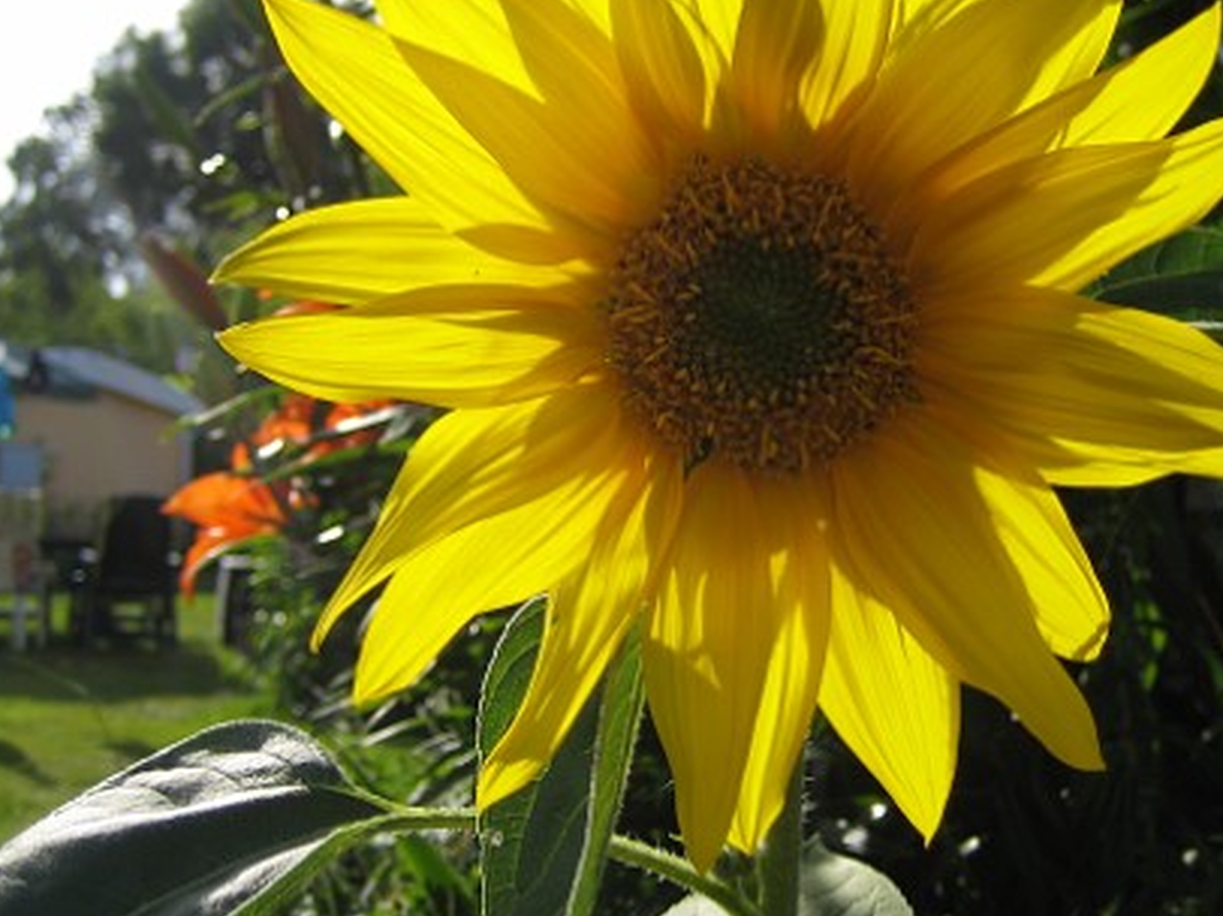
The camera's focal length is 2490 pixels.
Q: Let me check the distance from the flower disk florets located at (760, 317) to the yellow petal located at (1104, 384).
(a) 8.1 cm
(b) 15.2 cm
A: (a) 8.1 cm
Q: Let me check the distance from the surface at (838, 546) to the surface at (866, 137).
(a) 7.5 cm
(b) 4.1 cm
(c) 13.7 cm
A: (a) 7.5 cm
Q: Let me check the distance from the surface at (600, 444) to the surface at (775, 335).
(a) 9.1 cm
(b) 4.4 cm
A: (b) 4.4 cm
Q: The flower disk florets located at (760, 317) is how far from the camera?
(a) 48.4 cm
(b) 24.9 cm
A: (a) 48.4 cm
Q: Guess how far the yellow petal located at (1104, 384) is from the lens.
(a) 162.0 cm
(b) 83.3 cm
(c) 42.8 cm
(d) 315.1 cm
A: (c) 42.8 cm
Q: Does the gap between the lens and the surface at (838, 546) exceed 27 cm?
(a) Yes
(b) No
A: (a) Yes
